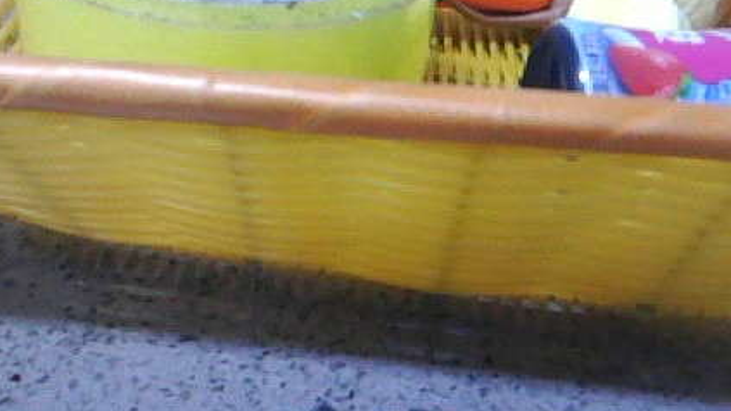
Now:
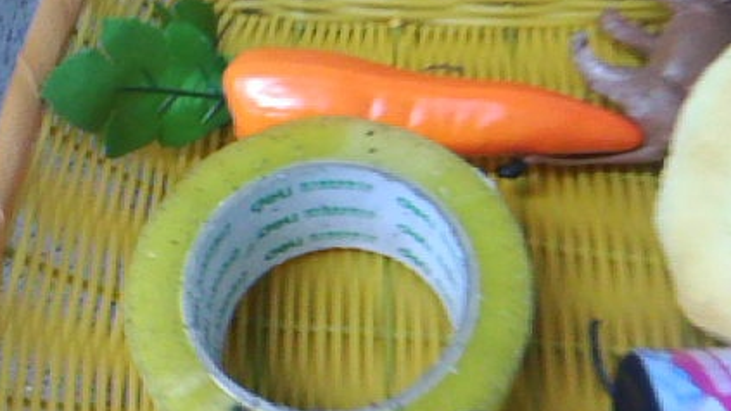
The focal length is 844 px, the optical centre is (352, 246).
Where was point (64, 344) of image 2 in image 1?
out of view
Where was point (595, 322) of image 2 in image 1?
hidden
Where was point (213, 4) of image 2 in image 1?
out of view
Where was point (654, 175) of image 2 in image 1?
hidden
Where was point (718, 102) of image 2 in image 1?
out of view
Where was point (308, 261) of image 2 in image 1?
hidden
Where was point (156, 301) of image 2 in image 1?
out of view
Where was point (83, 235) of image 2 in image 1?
out of view
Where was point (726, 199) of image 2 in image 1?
out of view
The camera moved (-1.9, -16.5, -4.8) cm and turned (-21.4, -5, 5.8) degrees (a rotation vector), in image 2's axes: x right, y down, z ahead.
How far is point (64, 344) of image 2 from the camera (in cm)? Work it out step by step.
Match in image 1: out of view, so can't triangulate
Estimated depth ≈ 25.0 cm
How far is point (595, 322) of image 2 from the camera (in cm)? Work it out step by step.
Match in image 1: hidden, so can't triangulate
Estimated depth ≈ 27.6 cm
